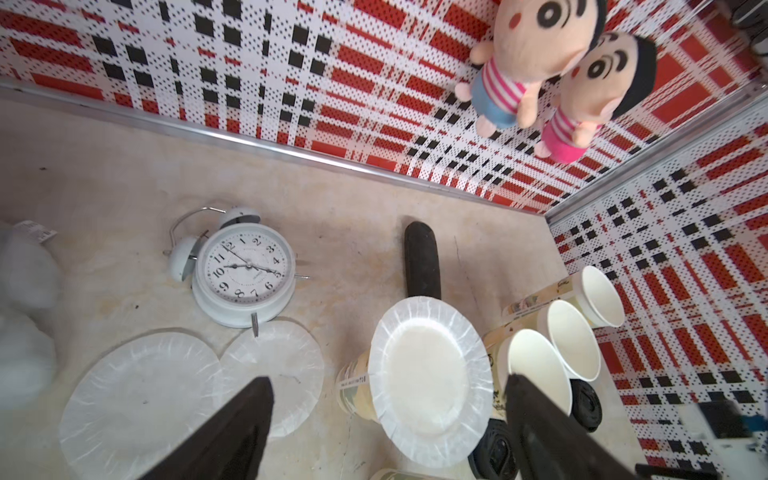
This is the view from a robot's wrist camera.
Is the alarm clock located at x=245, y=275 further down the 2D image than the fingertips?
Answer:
no
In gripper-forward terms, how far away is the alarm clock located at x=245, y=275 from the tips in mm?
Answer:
200
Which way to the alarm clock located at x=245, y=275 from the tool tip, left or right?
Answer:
left
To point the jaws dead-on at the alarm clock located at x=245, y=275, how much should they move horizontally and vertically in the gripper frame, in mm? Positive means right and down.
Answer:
-167, 91
